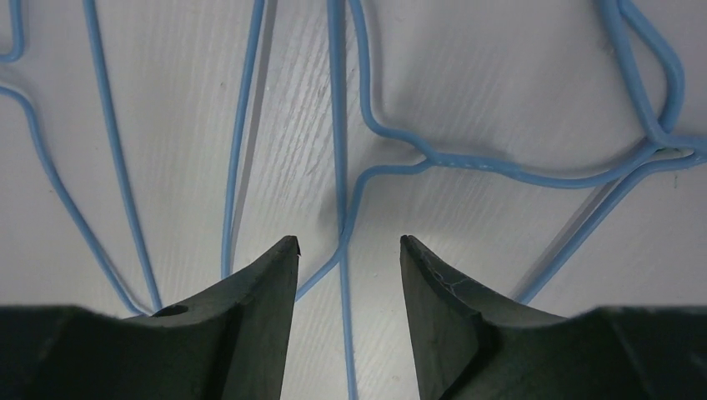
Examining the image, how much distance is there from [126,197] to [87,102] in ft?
0.159

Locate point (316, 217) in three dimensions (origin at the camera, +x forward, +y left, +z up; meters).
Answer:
(0.165, 0.016, -0.007)

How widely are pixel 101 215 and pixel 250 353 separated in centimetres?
16.4

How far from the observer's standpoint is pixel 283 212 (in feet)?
0.551

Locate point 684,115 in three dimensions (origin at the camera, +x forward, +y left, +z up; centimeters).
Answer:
(11.9, -11.0, 2.9)

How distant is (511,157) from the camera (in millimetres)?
136

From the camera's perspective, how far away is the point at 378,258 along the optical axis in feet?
0.548

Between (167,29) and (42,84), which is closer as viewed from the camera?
(167,29)

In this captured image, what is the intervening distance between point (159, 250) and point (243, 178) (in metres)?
0.073

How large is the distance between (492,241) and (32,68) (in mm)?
222

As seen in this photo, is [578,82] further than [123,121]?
No

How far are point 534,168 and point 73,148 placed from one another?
21.4 centimetres

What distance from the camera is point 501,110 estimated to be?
0.427 feet

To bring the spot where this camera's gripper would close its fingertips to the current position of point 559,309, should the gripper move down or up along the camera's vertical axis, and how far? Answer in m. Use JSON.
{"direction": "down", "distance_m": 0.031}

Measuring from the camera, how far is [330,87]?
140 millimetres

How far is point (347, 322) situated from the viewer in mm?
186

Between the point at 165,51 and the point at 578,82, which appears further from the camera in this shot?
the point at 165,51

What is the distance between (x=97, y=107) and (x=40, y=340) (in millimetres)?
172

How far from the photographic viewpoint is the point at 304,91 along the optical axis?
143mm

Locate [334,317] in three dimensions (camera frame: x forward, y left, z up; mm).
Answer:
(187, 9, -60)

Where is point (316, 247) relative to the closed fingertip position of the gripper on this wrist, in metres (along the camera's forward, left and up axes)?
(0.023, 0.015, -0.005)

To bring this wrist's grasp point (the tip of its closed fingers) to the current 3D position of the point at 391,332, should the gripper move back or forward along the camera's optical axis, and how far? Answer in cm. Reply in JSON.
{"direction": "forward", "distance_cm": 3.4}

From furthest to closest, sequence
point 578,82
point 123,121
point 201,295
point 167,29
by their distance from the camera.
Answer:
point 123,121 > point 167,29 > point 578,82 > point 201,295

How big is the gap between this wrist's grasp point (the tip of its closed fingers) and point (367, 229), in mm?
16

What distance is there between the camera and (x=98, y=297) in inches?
8.79

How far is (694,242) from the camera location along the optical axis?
0.134 meters

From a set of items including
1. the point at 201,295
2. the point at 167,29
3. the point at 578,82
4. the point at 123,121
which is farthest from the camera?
the point at 123,121
